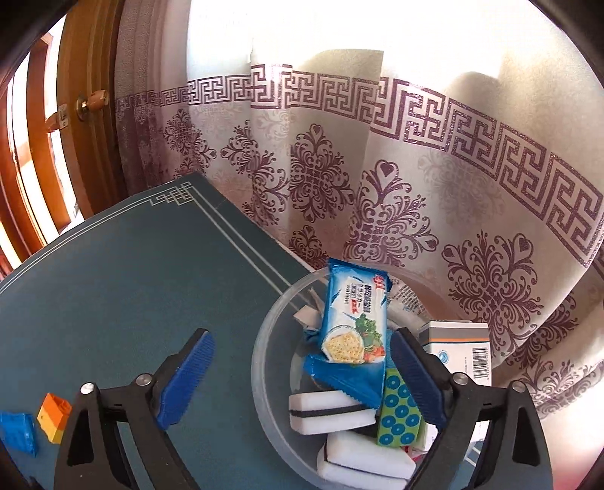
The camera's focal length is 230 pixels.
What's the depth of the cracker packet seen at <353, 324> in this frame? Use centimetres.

15.0cm

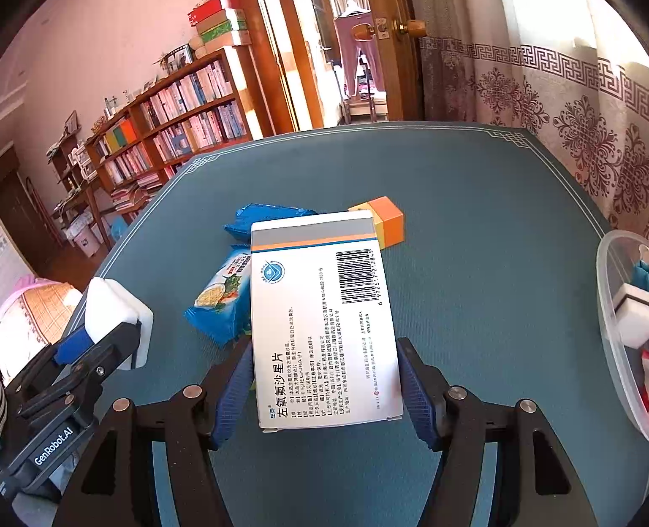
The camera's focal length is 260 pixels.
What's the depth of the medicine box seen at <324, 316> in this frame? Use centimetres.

10.9cm

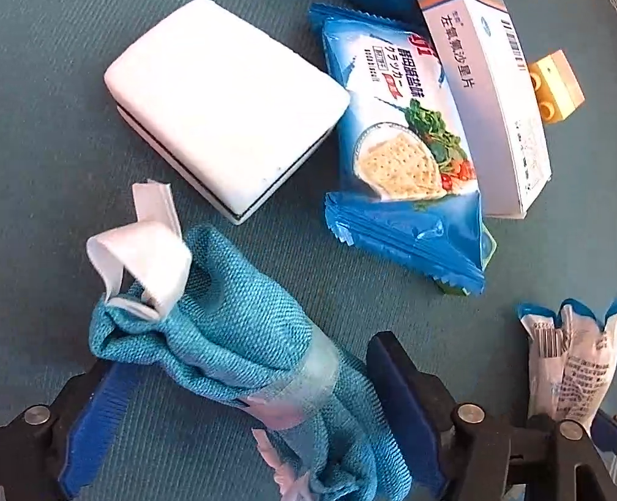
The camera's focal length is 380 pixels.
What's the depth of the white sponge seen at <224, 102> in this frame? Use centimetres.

9.7cm

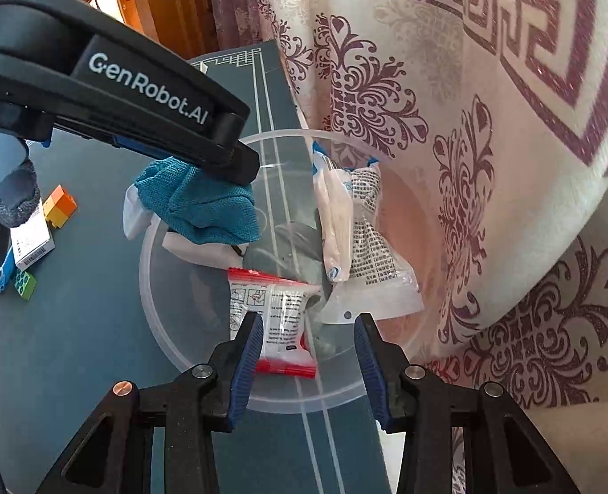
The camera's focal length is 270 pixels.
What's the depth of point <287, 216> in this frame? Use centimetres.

21.8cm

